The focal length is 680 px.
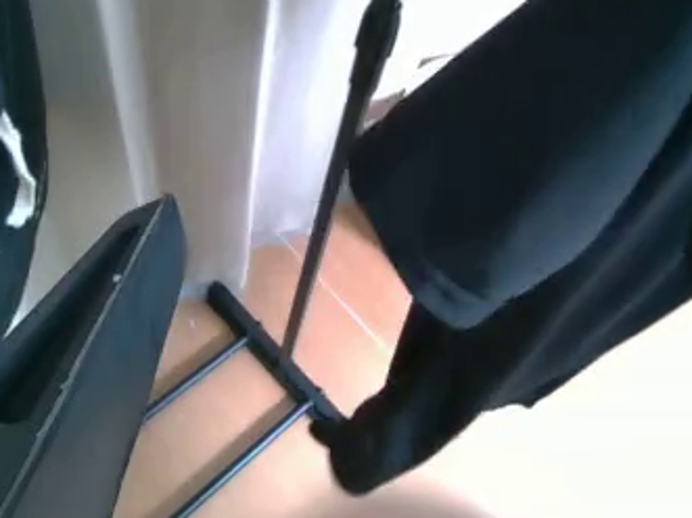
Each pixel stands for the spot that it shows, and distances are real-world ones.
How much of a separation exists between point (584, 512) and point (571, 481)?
0.188ft

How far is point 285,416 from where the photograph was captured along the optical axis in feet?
3.90

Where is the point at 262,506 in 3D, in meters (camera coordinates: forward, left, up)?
(1.117, 0.134, -0.402)

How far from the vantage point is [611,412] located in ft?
4.30

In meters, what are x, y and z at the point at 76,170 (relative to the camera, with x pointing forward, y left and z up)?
(0.720, 0.279, 0.093)

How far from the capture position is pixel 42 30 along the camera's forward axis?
55.0 cm

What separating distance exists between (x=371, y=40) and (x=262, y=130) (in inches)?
16.58

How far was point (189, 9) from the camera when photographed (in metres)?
0.66

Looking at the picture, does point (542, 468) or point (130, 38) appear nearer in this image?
point (130, 38)

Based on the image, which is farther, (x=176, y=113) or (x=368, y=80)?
(x=176, y=113)

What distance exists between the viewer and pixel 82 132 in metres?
0.67

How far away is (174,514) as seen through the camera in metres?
1.09

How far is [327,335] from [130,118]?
0.69 meters

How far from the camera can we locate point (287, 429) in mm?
1181

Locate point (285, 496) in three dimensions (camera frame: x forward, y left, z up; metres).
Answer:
(1.132, 0.098, -0.391)

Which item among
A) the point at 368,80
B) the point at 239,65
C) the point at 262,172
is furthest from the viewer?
the point at 262,172

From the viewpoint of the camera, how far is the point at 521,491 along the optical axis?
47.20 inches

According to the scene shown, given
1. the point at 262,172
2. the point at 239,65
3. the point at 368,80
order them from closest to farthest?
the point at 368,80 → the point at 239,65 → the point at 262,172

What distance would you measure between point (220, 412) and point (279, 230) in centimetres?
35.0

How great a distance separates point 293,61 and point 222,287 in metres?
0.53

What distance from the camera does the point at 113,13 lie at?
57.7cm

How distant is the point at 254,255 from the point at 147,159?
21.72 inches
